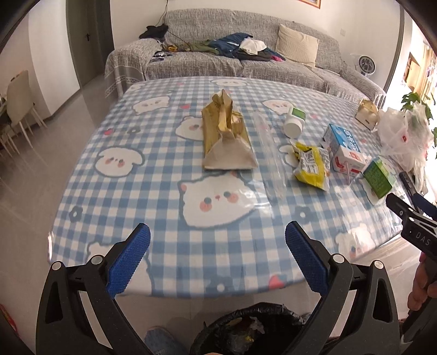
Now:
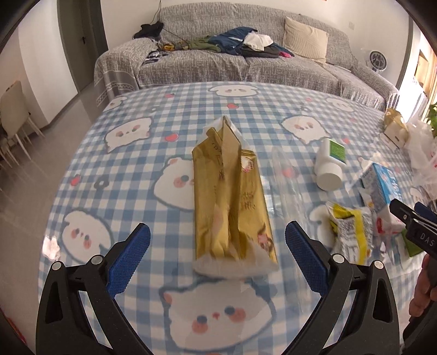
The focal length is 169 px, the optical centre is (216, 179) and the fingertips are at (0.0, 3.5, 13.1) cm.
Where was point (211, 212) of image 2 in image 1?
[215, 139]
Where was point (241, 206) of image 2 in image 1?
[233, 135]
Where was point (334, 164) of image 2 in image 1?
[295, 119]
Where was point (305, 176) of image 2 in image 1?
[276, 129]
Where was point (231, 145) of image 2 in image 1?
[227, 103]
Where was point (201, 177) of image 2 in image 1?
[208, 124]
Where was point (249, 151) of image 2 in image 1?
[238, 112]
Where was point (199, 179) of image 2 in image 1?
[206, 125]
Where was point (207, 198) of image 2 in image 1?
[212, 133]
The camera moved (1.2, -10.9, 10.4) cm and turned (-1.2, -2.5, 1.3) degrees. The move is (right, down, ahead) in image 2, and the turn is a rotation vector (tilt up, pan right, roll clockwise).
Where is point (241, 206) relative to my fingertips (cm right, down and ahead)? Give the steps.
In image 1: (233, 135)
Lens distortion: small
With the camera's turn undone = (233, 135) rotated by (1.2, 2.5, -1.3) degrees = (240, 130)
Shift in y = 130 - 206 = -76 px
Pixels from centre = 130 - 179 = -49 px
Depth = (focal length * move down - pixels from centre * move ahead) / shift = (169 * (-10.9) - (-49) * 10.4) / (-76) = (-1842.1 - (-509.6)) / (-76) = -1332.5 / (-76) = 17.5 cm
Right of the camera = (x - centre x) * depth / focal length = (241 - 216) * 17.5 / 169 = 2.6 cm
Down from the camera = (y - centre y) * depth / focal length = (206 - 179) * 17.5 / 169 = 2.8 cm
From the fingertips = (right, down, depth) - fingertips = (2.6, 2.8, 17.5) - (0.0, 3.5, 13.1) = (2.6, -0.7, 4.4) cm
Between the fingers? no
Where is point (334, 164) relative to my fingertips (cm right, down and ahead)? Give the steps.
In image 1: (295, 119)
Lens distortion: too large to triangulate
Depth by eye: about 17.7 cm
Right of the camera: about 15.1 cm
Down from the camera: about -1.9 cm
From the fingertips = (right, down, depth) - fingertips = (15.1, -1.9, 17.7) - (0.0, 3.5, 13.1) = (15.1, -5.4, 4.6) cm
Between the fingers? no
